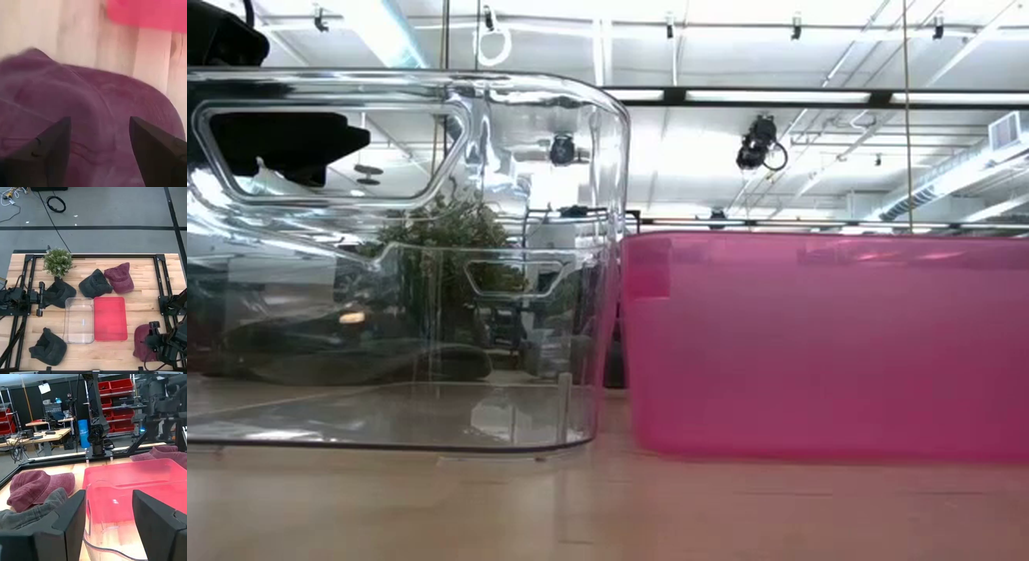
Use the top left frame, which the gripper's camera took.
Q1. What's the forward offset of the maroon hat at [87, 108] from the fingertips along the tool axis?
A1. 5.8 centimeters.

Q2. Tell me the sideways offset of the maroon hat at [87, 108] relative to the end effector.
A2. Left by 1.0 centimeters.

